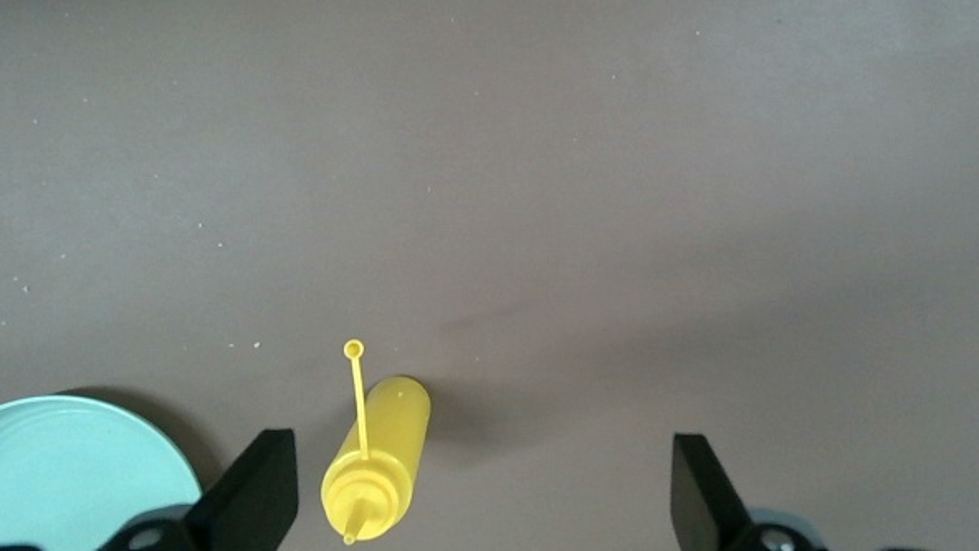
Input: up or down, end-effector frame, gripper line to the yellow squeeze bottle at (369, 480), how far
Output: 4 inches down.
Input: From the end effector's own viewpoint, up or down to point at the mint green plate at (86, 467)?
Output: Down.
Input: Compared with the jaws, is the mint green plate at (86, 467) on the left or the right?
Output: Left.
